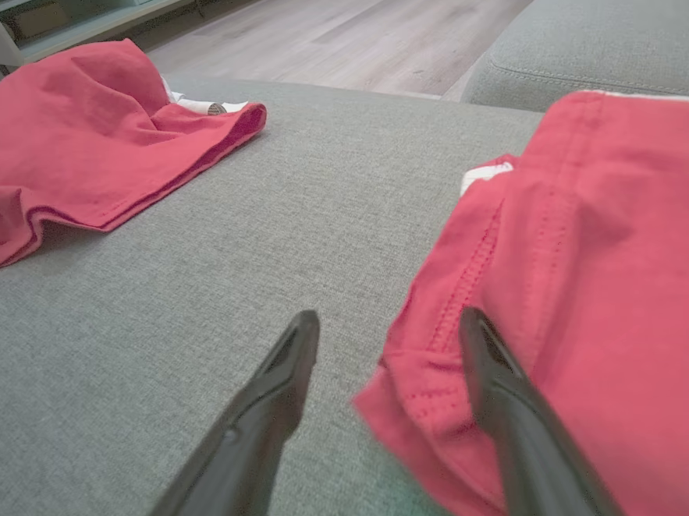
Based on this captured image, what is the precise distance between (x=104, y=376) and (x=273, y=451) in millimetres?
125

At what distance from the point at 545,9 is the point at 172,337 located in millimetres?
584

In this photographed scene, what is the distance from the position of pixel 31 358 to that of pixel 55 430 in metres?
0.046

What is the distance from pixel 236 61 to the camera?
162.6 centimetres

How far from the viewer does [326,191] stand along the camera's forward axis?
0.224 meters

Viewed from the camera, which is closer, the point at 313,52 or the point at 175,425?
the point at 175,425

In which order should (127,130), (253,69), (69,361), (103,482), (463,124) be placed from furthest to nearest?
1. (253,69)
2. (127,130)
3. (463,124)
4. (69,361)
5. (103,482)

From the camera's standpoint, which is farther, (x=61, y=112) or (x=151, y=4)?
(x=151, y=4)

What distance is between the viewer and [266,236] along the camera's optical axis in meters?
0.204

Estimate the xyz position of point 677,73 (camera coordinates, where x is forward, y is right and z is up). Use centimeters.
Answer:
(34.9, 32.3, 18.2)

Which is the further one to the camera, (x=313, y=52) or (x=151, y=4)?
(x=151, y=4)

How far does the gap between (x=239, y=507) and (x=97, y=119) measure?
320 millimetres

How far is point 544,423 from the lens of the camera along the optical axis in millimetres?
65

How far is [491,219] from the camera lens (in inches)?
4.57

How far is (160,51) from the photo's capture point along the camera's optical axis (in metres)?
1.883

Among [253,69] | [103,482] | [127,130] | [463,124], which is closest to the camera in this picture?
[103,482]

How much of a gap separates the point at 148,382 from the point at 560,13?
57.5 cm

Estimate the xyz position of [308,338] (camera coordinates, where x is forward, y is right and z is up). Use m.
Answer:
(0.097, -0.009, -0.021)

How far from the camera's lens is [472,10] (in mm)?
1642

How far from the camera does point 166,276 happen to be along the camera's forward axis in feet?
0.650

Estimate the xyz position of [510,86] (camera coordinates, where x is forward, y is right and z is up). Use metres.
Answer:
(0.433, 0.188, 0.194)

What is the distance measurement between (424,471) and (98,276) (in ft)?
0.632

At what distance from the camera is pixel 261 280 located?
0.182m
